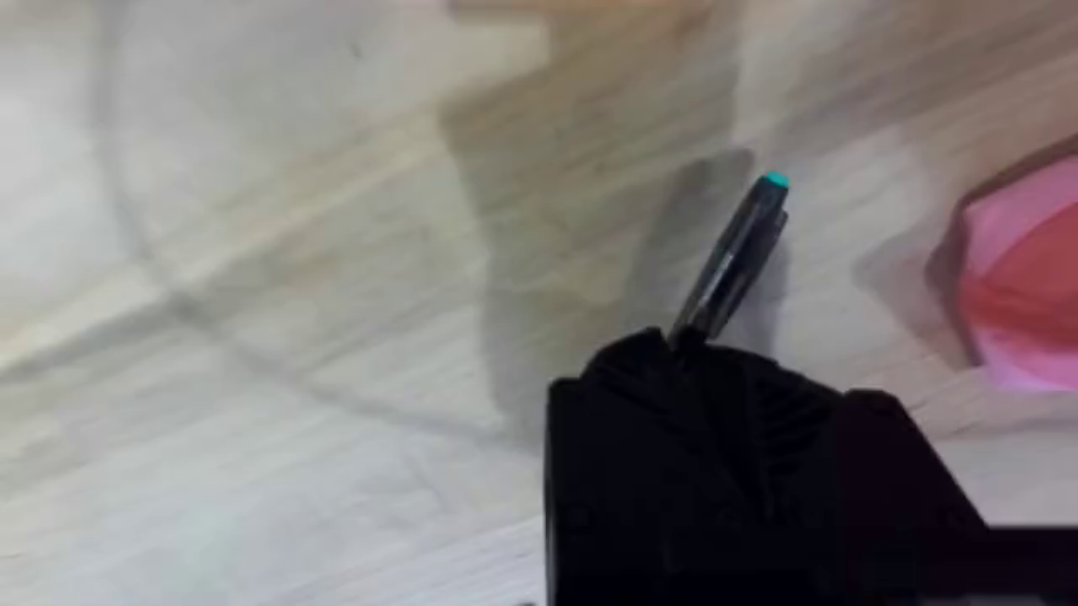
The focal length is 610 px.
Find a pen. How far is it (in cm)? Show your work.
Position in the image: (731, 268)
Endpoints: (700, 330), (782, 175)
Apparent size = √((782 - 700)² + (330 - 175)²) = 175 px
Physical size ≈ 5.2 cm
Distance from the camera = focal length × physical size / apparent size = 610 × 5.2 / 175 = 18.1 cm
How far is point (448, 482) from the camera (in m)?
0.26
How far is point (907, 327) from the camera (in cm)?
23.8
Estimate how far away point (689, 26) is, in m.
0.19
